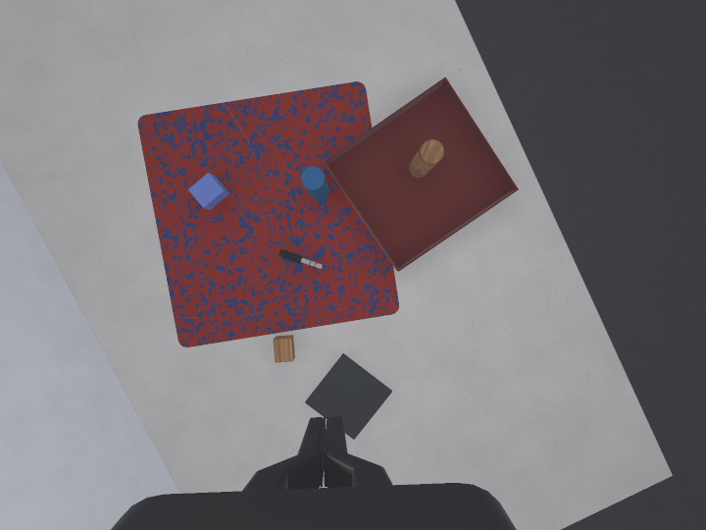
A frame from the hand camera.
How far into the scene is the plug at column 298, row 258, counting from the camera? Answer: It's roughly 44.6 cm from the lens.
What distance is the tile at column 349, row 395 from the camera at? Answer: About 46.3 cm.
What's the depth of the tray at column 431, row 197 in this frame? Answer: Depth: 45.3 cm.
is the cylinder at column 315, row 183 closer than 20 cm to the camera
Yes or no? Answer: no
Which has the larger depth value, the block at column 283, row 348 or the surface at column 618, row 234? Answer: I think the surface at column 618, row 234.
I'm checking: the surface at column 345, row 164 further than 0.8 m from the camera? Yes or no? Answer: no
